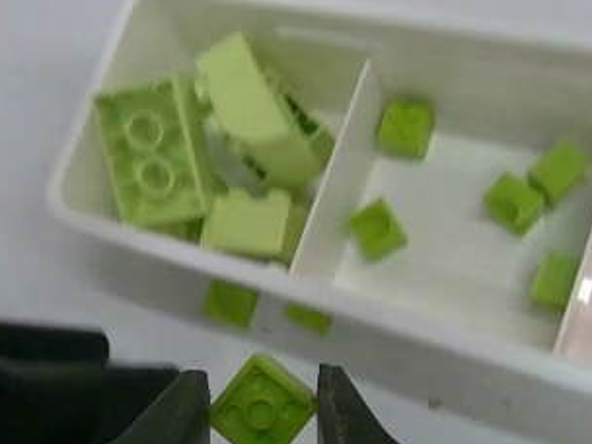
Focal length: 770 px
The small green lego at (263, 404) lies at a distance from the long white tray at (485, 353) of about 0.082m.
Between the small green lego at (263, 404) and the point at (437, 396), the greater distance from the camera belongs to the point at (437, 396).
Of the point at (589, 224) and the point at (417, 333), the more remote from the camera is the point at (589, 224).
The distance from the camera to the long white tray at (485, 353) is 0.202m.
